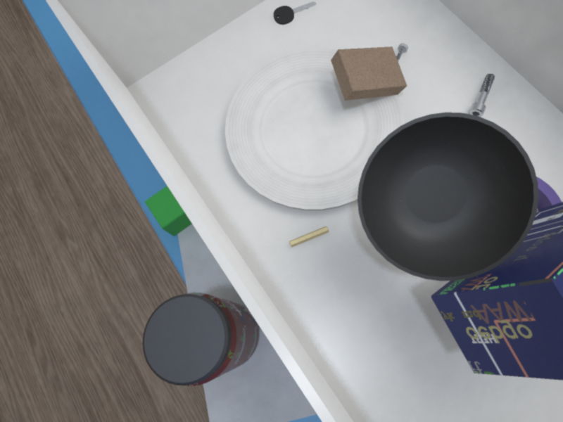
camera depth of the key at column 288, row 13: 515mm.
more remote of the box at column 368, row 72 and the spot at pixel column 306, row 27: The spot at pixel column 306, row 27.
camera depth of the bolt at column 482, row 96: 449mm.
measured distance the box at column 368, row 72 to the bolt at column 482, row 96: 137mm.
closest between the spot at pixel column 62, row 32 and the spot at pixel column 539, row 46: The spot at pixel column 539, row 46.
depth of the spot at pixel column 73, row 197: 1424mm.
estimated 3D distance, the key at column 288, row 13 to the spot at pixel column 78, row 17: 251mm.
